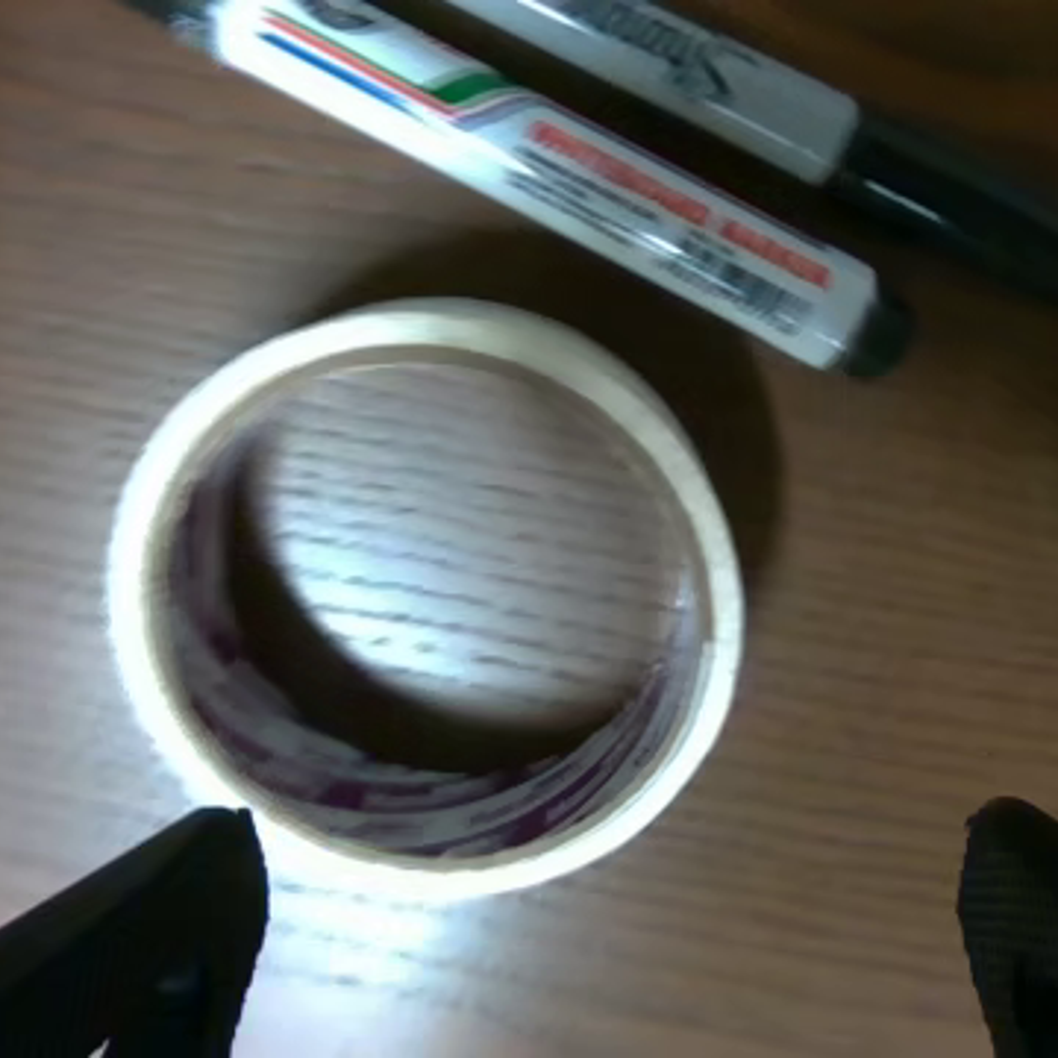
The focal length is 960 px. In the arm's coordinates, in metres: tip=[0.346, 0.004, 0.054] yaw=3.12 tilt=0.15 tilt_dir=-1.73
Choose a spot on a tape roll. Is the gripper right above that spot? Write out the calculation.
Tape roll: at (380, 827)
Going straight down, the gripper lands at: (595, 621)
Error right in the image ≈ -0.034 m
Error up in the image ≈ -0.029 m
Image right, in the arm's axes = (cos(yaw), sin(yaw)) = (cos(3.12), sin(3.12)) = (-1.000, 0.022)
Image up, in the arm's axes = (-sin(yaw), cos(yaw)) = (-0.022, -1.000)
Move = error right × image right + error up × image up = -0.034 × (-1.000, 0.022) + (-0.029) × (-0.022, -1.000) = (0.035, 0.028) m
Target = tip + move = (0.346, 0.004) + (0.035, 0.028) = (0.381, 0.032) m
Length of the move = √(0.035² + 0.028²) = 0.045 m
Lined up (within 0.02 m)? 0.045 ≥ 0.02, so no
